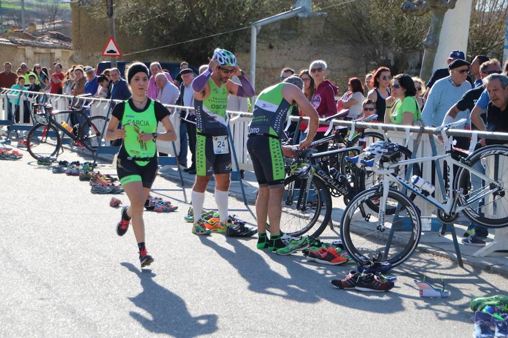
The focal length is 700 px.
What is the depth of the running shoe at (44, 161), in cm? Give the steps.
Opposite edges: (37, 160), (53, 160)
Real size across the line of sight ≈ 34.0 cm
Apparent size = 53 - 37 = 16 px
Distance = focal length × real size / apparent size = 700 × 34.0 / 16 = 1487.5 cm
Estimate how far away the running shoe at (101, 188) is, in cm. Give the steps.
Opposite edges: (90, 188), (112, 189)
Real size across the line of sight ≈ 33.5 cm
Apparent size = √((112 - 90)² + (189 - 188)²) = 22 px
Distance = focal length × real size / apparent size = 700 × 33.5 / 22 = 1065.9 cm
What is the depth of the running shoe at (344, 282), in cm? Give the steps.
Opposite edges: (333, 286), (360, 273)
Real size across the line of sight ≈ 25.5 cm
Apparent size = √((360 - 333)² + (286 - 273)²) = 30 px
Distance = focal length × real size / apparent size = 700 × 25.5 / 30 = 595.0 cm
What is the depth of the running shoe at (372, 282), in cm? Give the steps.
Opposite edges: (356, 282), (394, 285)
Real size across the line of sight ≈ 32.3 cm
Apparent size = √((394 - 356)² + (285 - 282)²) = 38 px
Distance = focal length × real size / apparent size = 700 × 32.3 / 38 = 595.0 cm
